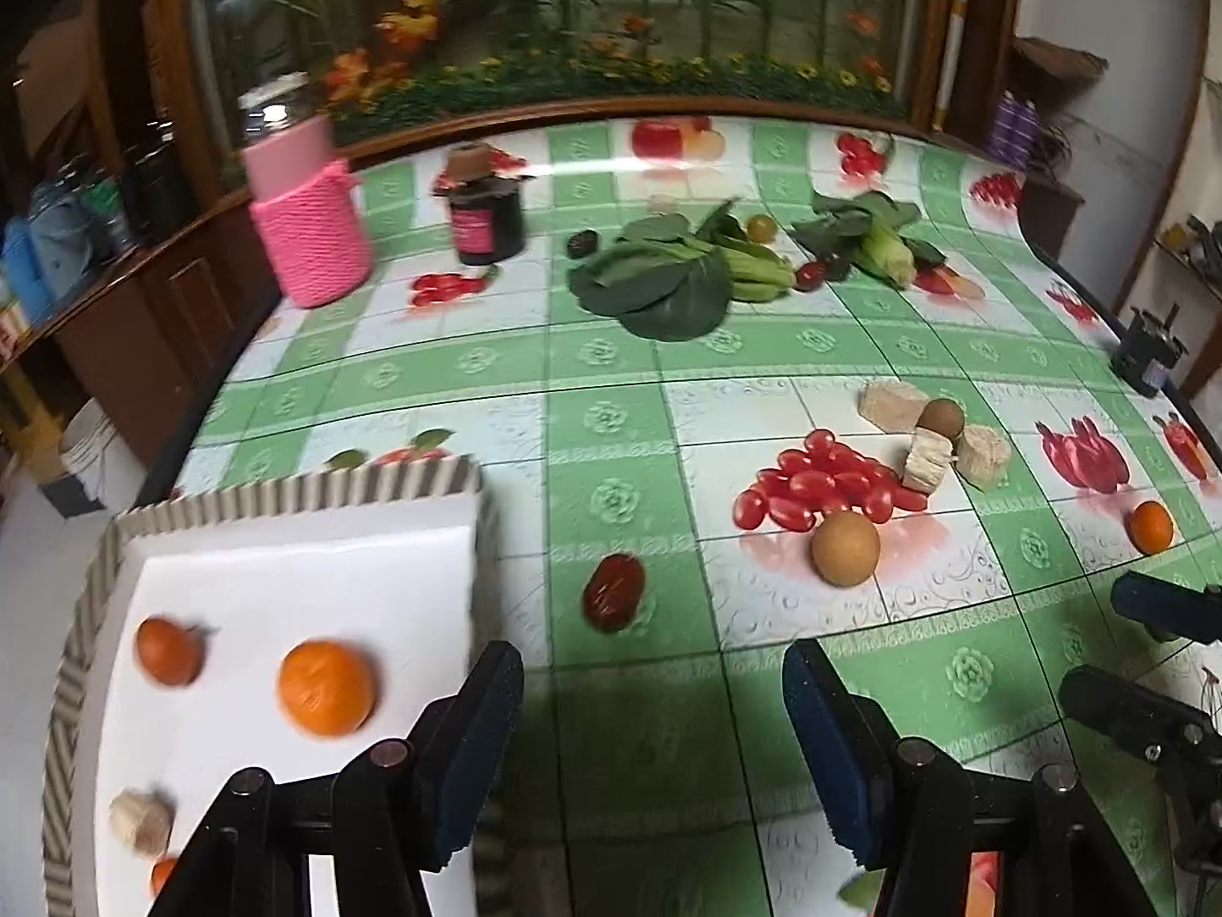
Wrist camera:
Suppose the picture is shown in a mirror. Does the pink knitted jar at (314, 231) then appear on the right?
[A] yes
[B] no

A

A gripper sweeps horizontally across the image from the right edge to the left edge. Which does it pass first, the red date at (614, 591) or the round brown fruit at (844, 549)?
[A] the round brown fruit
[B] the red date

A

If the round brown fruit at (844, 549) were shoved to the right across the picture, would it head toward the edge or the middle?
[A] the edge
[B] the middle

A

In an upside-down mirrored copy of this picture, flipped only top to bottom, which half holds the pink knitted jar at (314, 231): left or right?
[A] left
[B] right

A

